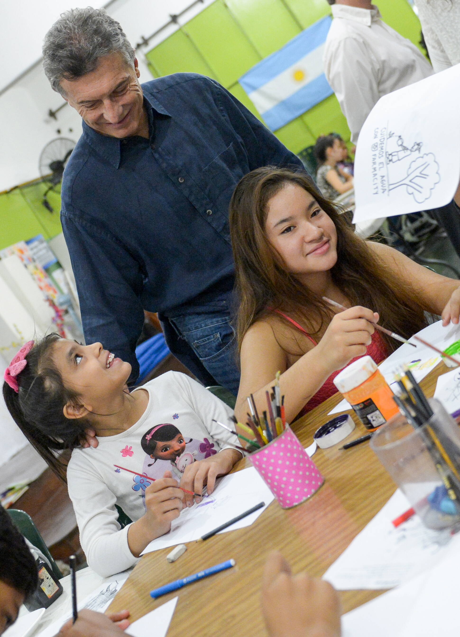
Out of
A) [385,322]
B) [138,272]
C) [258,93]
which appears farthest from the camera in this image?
[258,93]

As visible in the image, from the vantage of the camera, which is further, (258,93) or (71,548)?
(258,93)

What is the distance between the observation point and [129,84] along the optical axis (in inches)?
64.7

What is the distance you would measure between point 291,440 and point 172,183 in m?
1.14

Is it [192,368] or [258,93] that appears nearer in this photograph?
[192,368]

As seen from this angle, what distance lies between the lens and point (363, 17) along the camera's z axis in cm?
237

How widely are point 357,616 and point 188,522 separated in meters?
0.58

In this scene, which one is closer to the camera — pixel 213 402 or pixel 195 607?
pixel 195 607

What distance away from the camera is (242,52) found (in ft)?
21.3

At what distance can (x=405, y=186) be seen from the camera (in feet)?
3.08

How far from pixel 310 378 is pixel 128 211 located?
2.82 feet

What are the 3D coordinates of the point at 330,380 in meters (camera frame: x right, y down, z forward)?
(0.25, 0.15, 1.46)

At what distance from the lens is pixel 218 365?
188 cm

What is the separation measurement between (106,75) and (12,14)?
4.40m

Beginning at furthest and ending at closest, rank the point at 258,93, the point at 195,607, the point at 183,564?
the point at 258,93
the point at 183,564
the point at 195,607

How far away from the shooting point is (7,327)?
18.1ft

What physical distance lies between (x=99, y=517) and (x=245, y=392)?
0.46 meters

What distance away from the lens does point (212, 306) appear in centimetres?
183

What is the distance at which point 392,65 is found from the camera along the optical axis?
7.72 ft

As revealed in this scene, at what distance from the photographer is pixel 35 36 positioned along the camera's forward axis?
5.37 m

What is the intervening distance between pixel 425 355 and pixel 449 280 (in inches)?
18.4

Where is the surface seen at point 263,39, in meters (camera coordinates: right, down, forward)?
(0.37, -3.04, 6.45)

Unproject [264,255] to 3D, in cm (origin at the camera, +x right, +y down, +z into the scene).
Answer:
(9, -16, 153)
